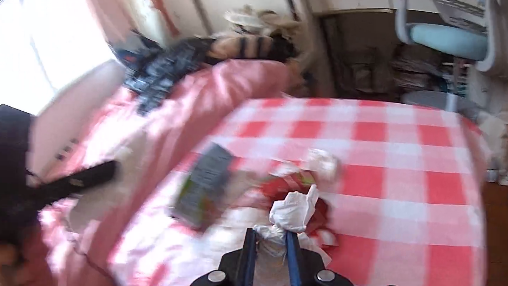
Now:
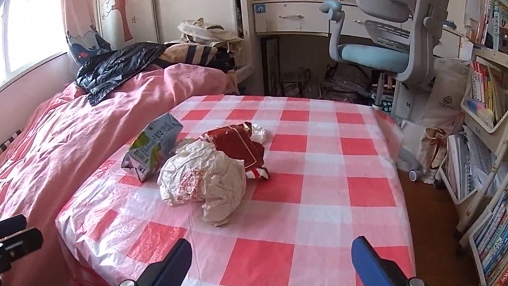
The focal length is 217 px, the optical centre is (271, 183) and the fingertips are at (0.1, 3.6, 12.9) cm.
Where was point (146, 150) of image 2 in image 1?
[193, 199]
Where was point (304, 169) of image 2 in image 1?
[378, 229]
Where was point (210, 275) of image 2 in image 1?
out of view
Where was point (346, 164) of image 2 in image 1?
[428, 222]
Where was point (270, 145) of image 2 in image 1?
[340, 186]
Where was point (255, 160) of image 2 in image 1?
[318, 221]
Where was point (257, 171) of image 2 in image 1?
[322, 235]
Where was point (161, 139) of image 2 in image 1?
[210, 180]
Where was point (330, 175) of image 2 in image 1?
[409, 241]
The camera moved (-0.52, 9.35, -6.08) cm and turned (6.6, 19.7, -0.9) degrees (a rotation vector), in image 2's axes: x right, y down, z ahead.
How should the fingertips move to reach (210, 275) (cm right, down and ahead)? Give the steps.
In image 1: out of view, so can't triangulate
Estimated depth ≈ 17.1 cm
Right of the camera ≈ -5.2 cm
Down from the camera ≈ 8.0 cm
From the fingertips = (right, down, depth) − fingertips = (-5.2, 8.0, 17.1) − (0.1, 3.6, 12.9) = (-5.3, 4.4, 4.2) cm
Between the fingers? no
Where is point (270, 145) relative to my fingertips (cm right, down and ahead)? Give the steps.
In image 1: (340, 186)
Lens distortion: small
Corrected for the turn = (340, 186) rotated by (-6.6, -19.7, 0.9) degrees = (263, 211)
Disparity in y = 211 − 145 = 66 px
Pixels from centre = 211 − 183 = 28 px
Depth = (focal length × move down − pixels from centre × move ahead) ÷ disparity = (217 × 9.35 − 28 × (-6.08)) ÷ 66 = (2028.95 − (-170.24)) ÷ 66 = 2199.19 ÷ 66 = 33.3 cm
Right of the camera ≈ 0.0 cm
Down from the camera ≈ -5.8 cm
From the fingertips = (right, down, depth) − fingertips = (0.0, -5.8, 33.3) − (0.1, 3.6, 12.9) = (-0.1, -9.4, 20.4) cm
Between the fingers? no
